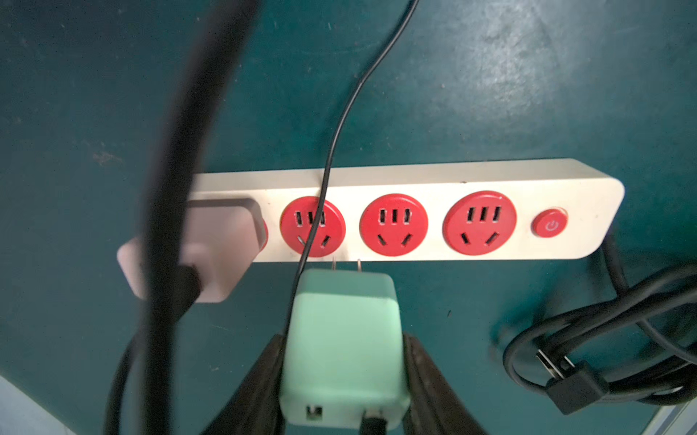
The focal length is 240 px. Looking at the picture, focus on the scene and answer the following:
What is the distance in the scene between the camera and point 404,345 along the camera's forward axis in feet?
0.29

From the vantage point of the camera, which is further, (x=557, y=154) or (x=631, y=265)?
(x=631, y=265)

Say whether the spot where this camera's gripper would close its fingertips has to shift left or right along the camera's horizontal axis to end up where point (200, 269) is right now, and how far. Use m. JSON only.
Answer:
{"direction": "left", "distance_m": 0.053}

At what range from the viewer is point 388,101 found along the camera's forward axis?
0.433 feet

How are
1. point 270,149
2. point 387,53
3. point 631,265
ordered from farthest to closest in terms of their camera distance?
point 631,265, point 270,149, point 387,53

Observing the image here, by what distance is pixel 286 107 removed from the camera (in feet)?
0.45

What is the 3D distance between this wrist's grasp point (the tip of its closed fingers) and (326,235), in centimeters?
5.7

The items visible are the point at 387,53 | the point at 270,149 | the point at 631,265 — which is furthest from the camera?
the point at 631,265

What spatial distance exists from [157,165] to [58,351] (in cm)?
25.7

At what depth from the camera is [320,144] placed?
0.471ft

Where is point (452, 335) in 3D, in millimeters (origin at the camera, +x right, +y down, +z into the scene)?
(92, 100, 209)

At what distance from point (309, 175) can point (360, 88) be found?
0.05m

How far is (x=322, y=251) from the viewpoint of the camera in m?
0.14

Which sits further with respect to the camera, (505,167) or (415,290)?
(415,290)

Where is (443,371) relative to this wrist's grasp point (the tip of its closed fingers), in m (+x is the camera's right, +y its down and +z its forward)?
(0.092, 0.091, 0.135)

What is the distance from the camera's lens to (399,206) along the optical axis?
4.95 inches

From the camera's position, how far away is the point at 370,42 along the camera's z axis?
121 mm

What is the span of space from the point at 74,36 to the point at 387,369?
0.21 m

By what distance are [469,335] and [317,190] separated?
181 mm

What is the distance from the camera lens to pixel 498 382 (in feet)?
0.76

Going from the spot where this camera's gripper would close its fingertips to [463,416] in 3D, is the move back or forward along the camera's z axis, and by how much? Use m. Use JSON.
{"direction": "back", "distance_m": 0.037}

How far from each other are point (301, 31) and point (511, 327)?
0.25 metres

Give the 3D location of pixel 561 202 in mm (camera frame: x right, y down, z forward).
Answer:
(109, -4, 122)

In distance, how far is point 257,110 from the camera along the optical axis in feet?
0.45

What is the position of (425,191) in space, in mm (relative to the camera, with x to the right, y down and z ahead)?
(41, -10, 124)

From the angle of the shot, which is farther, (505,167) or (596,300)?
(596,300)
